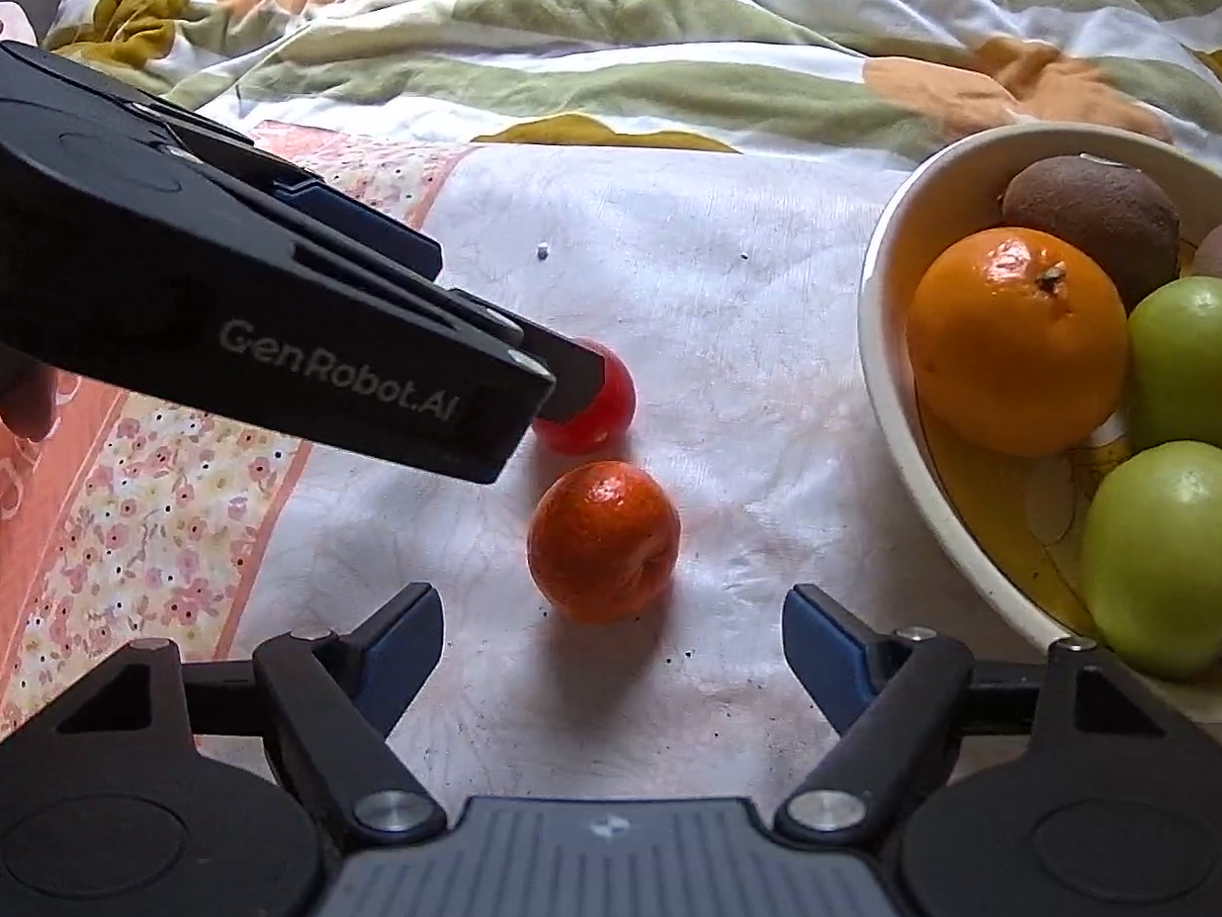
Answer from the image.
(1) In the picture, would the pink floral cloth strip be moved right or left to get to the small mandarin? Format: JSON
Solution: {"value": "right"}
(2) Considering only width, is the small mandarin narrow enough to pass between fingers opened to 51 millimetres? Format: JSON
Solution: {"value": true}
